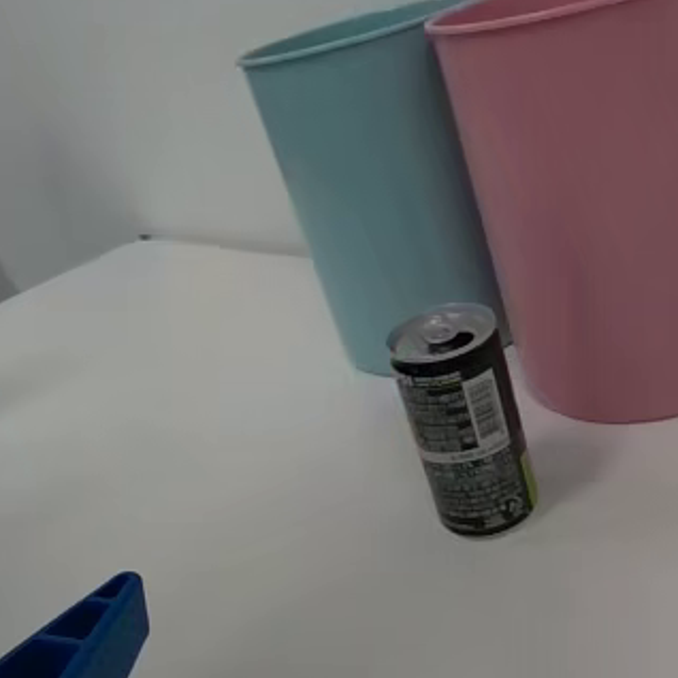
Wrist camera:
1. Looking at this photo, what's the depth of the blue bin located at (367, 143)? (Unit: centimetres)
The blue bin located at (367, 143) sits about 48.9 cm away.
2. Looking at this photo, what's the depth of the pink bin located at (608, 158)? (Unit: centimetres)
The pink bin located at (608, 158) sits about 39.3 cm away.
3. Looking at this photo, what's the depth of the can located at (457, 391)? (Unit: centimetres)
The can located at (457, 391) sits about 37.0 cm away.
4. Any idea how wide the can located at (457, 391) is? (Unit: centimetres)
I'd estimate 4.9 cm.
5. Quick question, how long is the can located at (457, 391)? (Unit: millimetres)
Maybe 112 mm.
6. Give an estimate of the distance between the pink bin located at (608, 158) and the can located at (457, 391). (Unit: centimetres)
Roughly 13.1 cm.
